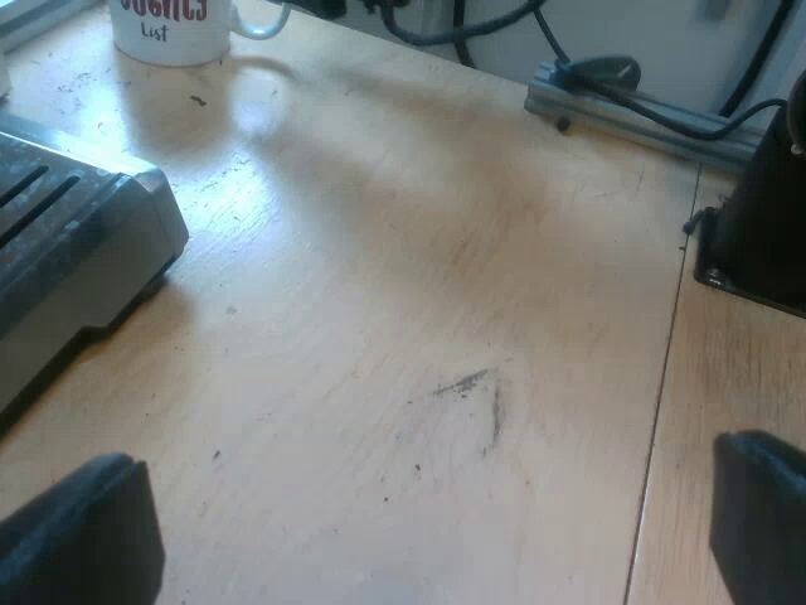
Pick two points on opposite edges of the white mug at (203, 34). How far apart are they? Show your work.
True size: about 11.3 cm
Endpoints: (113, 34), (277, 34)
Size in the image = 277 - 113 = 164 px
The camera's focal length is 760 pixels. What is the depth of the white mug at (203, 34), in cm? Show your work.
Depth = focal length * true size / size in the image = 760 * 11.3 / 164 = 52.4 cm
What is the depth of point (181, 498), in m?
0.302
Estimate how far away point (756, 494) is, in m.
0.105
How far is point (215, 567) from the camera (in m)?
0.285
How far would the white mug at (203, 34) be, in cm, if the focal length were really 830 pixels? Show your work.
Depth = focal length * true size / size in the image = 830 * 11.3 / 164 = 57.2 cm
